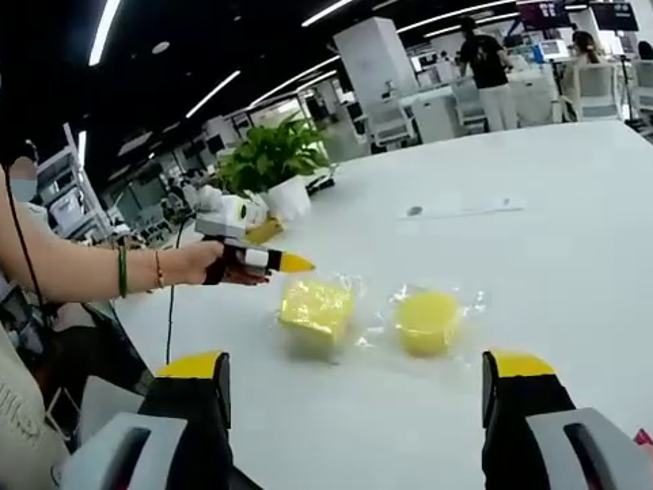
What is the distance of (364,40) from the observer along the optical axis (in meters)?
4.36

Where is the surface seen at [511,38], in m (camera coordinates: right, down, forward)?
(3.540, -4.079, 3.660)

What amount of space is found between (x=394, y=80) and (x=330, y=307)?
210.21 inches

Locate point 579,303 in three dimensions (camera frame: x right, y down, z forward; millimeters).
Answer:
(302, 77, 242)

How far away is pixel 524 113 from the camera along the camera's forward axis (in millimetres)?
2161

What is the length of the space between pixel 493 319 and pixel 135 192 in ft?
20.73

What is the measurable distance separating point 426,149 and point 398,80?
4.50 m

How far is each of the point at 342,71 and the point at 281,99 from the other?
1.36m

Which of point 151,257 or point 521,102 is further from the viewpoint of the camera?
point 521,102

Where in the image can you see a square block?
(315, 307)

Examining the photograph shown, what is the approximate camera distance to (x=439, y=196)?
0.65 meters

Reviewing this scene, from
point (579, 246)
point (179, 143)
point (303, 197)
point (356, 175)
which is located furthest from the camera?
point (179, 143)

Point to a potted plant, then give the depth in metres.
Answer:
[274, 160], 0.849 metres

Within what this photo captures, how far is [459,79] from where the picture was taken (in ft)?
8.16

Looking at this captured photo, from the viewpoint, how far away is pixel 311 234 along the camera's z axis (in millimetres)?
777

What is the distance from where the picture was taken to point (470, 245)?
1.460ft

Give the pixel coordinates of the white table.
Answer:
[625, 276]

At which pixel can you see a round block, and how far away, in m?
(428,316), 0.315 m

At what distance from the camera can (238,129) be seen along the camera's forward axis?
5.28 m

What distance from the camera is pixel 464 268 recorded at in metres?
0.41

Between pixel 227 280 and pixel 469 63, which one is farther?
pixel 469 63
